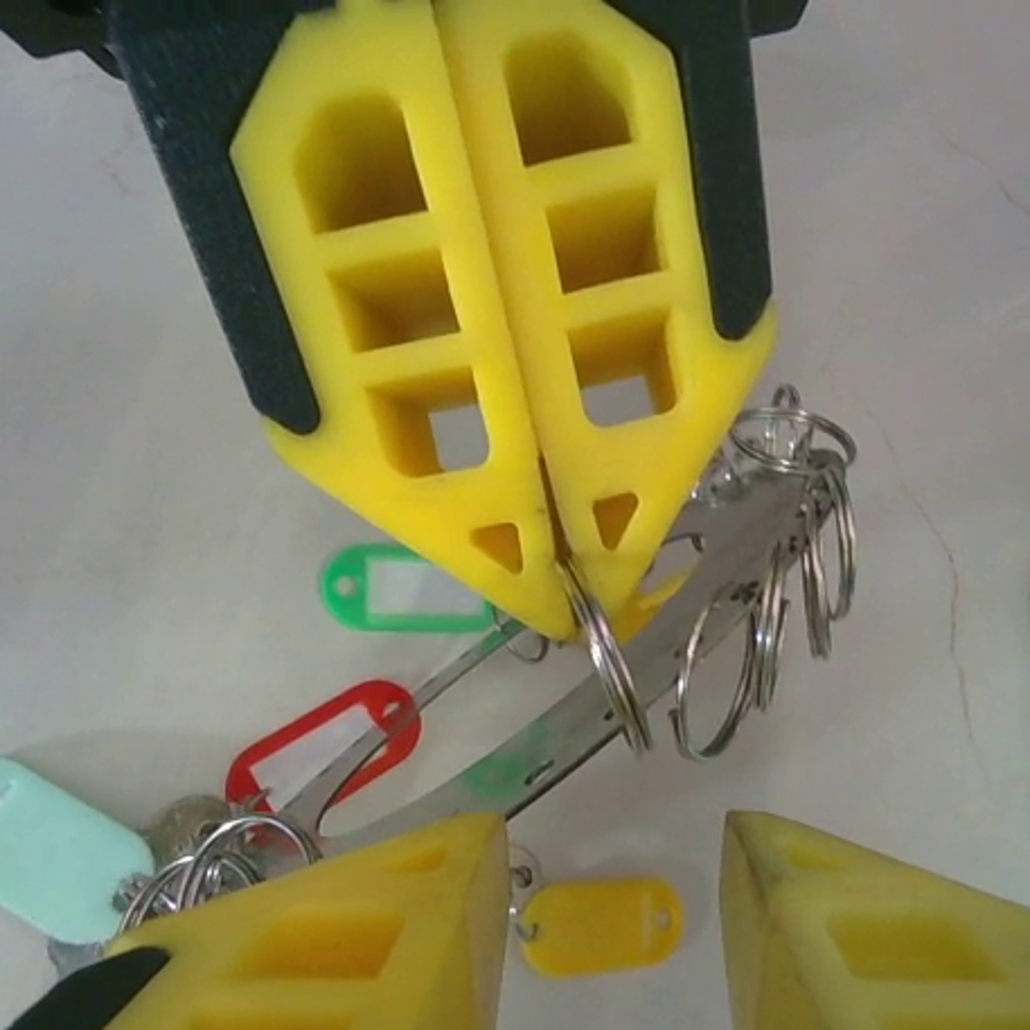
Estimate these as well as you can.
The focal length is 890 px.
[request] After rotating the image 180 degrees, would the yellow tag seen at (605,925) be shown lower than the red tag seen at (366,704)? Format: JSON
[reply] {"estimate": "no"}
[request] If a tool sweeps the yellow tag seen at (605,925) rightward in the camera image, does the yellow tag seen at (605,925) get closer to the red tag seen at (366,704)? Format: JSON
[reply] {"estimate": "no"}
